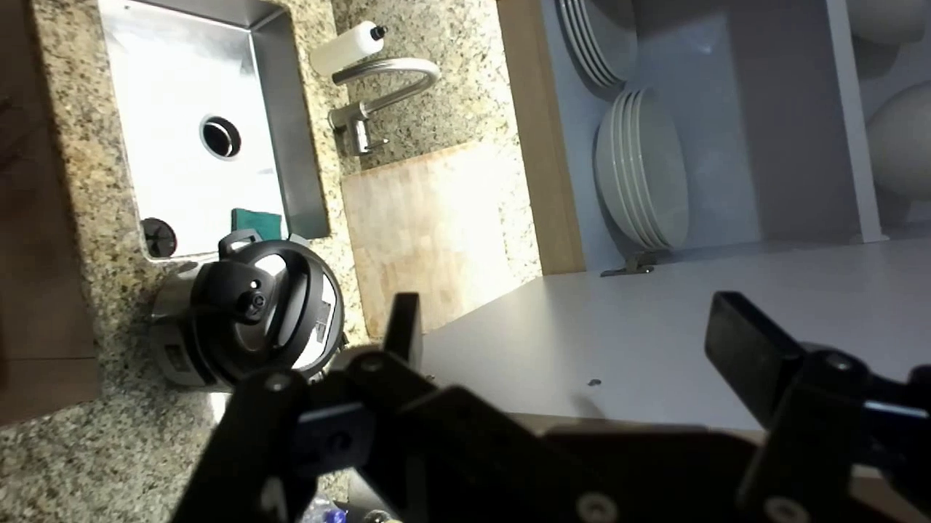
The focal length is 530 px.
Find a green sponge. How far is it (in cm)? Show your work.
Location: (270, 220)
Edge pixels: (232, 220), (280, 228)
Size in the image = sqrt((280 - 232)**2 + (228 - 220)**2) = 49 px
True size ~ 10.3 cm
Depth = focal length * true size / size in the image = 530 * 10.3 / 49 = 111.4 cm
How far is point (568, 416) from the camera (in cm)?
27.5
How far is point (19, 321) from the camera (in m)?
1.009
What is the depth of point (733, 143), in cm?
81.7
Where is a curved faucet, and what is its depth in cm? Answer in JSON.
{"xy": [347, 117], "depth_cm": 119.3}
